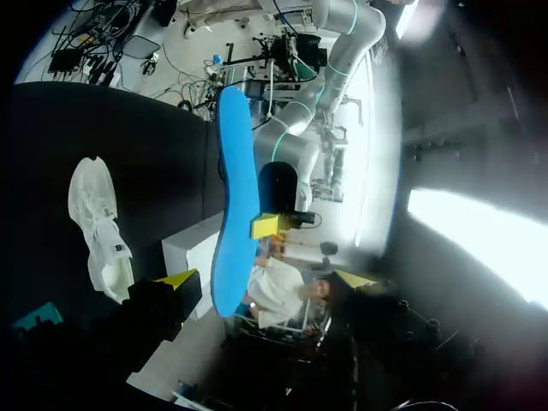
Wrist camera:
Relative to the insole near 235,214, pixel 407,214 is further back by 3.08 m.
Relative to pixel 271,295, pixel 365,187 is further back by 2.94 m.
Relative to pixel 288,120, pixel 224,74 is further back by 1.18 m.
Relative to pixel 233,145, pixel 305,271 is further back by 4.80 m.
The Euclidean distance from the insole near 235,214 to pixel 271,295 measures 1.38 m.
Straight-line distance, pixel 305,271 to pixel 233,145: 5.29 m.
